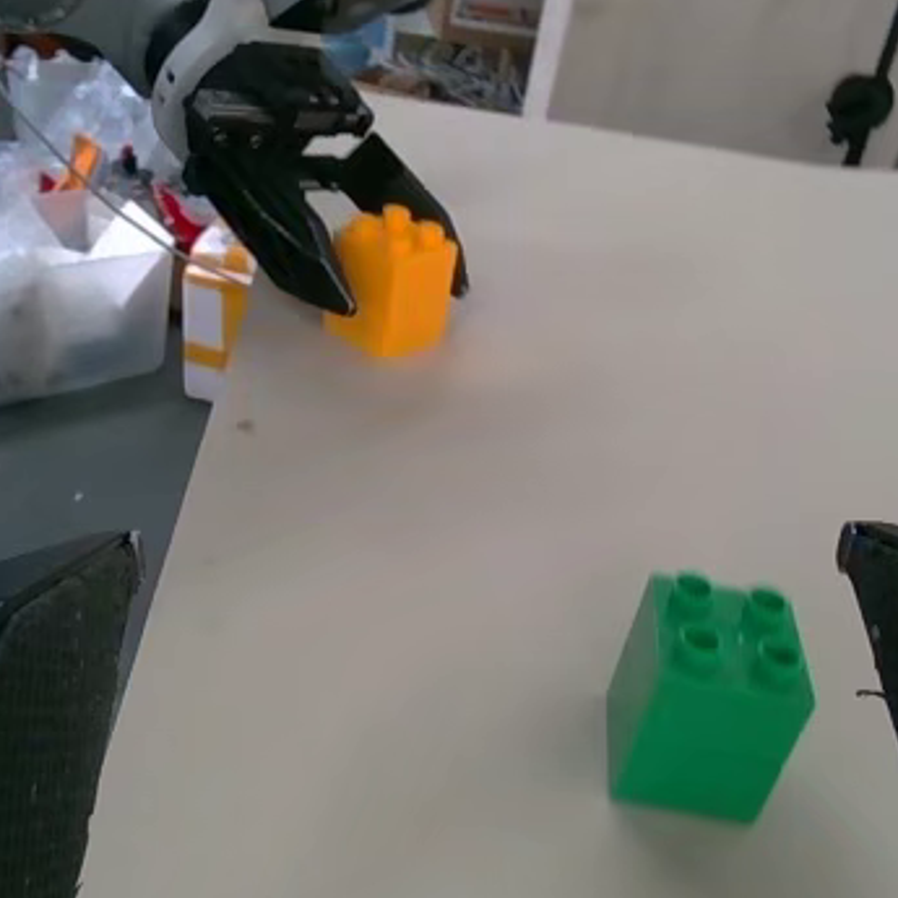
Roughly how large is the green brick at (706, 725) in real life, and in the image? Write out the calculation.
Physical size ≈ 4.6 cm
Edge pixels: (691, 810), (731, 590)
Apparent size = √((731 − 691)² + (810 − 590)²) = 224 px
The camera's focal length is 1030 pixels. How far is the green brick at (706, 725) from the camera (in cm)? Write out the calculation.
Depth = focal length × physical size / apparent size = 1030 × 4.6 / 224 = 21.2 cm
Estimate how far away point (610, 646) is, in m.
0.253
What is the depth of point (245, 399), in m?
0.317
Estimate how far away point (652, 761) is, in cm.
20.6
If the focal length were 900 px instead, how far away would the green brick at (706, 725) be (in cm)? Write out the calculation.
Depth = focal length × physical size / apparent size = 900 × 4.6 / 224 = 18.5 cm
